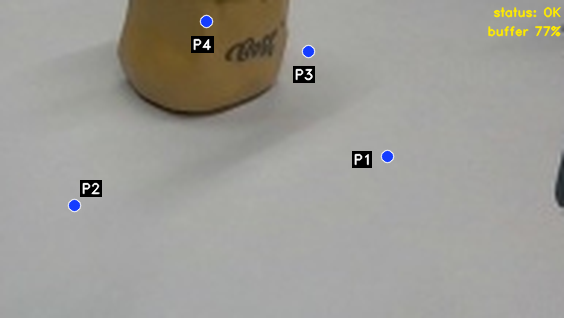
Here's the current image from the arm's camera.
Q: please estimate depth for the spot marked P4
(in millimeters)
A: 273 millimeters
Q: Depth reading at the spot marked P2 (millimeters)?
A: 240 millimeters
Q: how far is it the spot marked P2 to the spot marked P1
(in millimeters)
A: 139 millimeters
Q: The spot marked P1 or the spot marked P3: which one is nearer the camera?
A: the spot marked P1
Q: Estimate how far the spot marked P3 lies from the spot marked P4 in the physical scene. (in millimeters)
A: 115 millimeters
